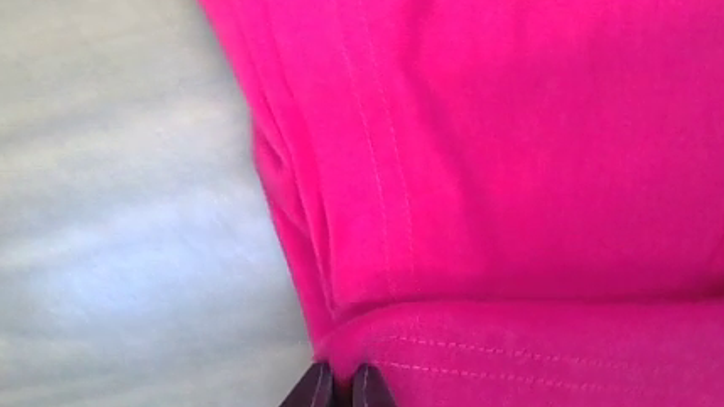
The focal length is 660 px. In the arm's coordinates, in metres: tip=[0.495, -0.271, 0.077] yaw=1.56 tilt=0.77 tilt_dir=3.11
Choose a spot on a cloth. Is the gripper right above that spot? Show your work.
Cloth: pixel (583, 129)
Where the gripper would land: (346, 342)
Gap right in the picture ≈ 0.063 m
Gap up in the picture ≈ 0.061 m
Picture right, in the arm's axes = (cos(yaw), sin(yaw)) = (cos(1.56), sin(1.56)) = (0.011, 1.000)
Picture up, in the arm's axes = (-sin(yaw), cos(yaw)) = (-1.000, 0.011)
Move = gap right * picture right + gap up * picture up = 0.063 * (0.011, 1.000) + 0.061 * (-1.000, 0.011) = (-0.060, 0.064) m
Target = tip + move = (0.495, -0.271) + (-0.060, 0.064) = (0.435, -0.207) m
Distance to move = sqrt((-0.060)^2 + 0.064^2) = 0.088 m
Lined up (within 0.02 m)? 0.088 >= 0.02, so no
